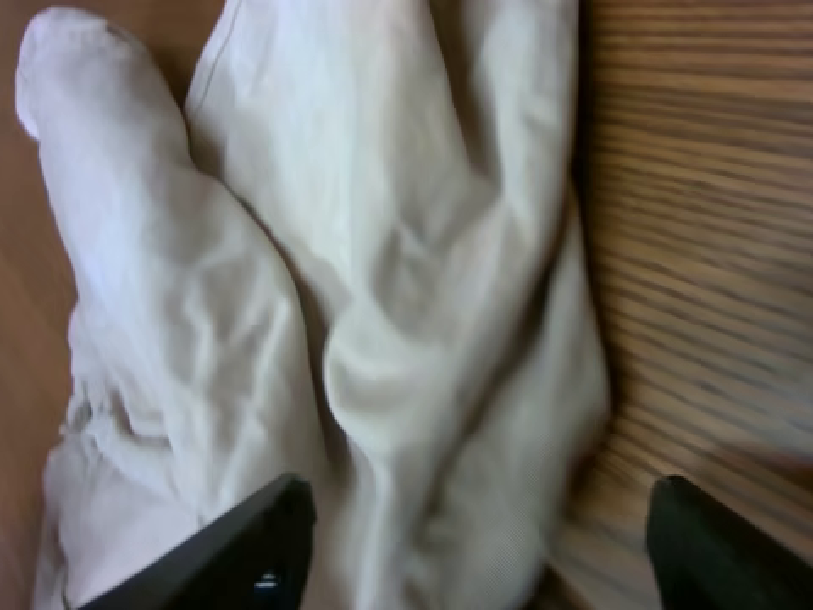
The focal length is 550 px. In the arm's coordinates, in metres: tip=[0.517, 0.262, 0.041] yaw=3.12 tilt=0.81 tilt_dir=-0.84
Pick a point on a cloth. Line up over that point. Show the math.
Cloth: pixel (361, 153)
Going straight down, the gripper lands at: (596, 467)
Gap right in the picture ≈ -0.054 m
Gap up in the picture ≈ 0.082 m
Picture right, in the arm's axes = (cos(yaw), sin(yaw)) = (cos(3.12), sin(3.12)) = (-1.000, 0.022)
Picture up, in the arm's axes = (-sin(yaw), cos(yaw)) = (-0.022, -1.000)
Move = gap right × picture right + gap up × picture up = -0.054 × (-1.000, 0.022) + 0.082 × (-0.022, -1.000) = (0.052, -0.083) m
Goal = tip + move = (0.517, 0.262) + (0.052, -0.083) = (0.569, 0.179) m
Distance to move = √(0.052² + (-0.083)²) = 0.098 m
Lined up before moving (within 0.02 m)? 0.098 ≥ 0.02, so no
